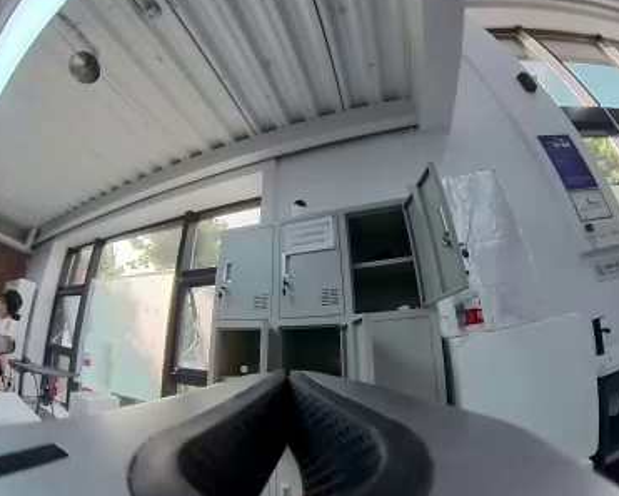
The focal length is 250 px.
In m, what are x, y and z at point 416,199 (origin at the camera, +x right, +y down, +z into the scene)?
(0.391, -0.176, 0.887)

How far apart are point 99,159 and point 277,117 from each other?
183.4 cm

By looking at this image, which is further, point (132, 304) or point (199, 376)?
point (132, 304)

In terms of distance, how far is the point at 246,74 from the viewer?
4.816 feet

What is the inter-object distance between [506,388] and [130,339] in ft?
9.46

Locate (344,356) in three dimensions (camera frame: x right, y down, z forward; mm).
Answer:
(127, 382, 851)

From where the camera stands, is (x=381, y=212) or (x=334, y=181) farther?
(x=334, y=181)

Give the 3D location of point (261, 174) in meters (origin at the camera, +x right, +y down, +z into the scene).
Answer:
(-0.387, -0.597, 1.972)

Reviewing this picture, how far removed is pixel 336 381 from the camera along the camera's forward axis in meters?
0.10

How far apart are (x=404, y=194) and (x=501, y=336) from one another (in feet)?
3.43

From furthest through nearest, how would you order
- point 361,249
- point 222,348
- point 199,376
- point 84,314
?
point 84,314
point 199,376
point 361,249
point 222,348

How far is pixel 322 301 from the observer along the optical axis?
0.95 m

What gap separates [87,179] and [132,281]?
4.195 feet

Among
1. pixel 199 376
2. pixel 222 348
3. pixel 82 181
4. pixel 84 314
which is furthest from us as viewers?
pixel 84 314

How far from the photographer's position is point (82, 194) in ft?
7.78

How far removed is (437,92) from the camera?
4.453 feet

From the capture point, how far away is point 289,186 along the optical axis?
1.81 metres

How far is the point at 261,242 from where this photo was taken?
3.716 ft

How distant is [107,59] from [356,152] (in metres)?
1.87

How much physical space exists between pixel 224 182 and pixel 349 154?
3.470 feet

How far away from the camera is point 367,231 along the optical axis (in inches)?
46.17

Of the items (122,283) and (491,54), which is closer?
(491,54)

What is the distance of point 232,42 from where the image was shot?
125.1 centimetres
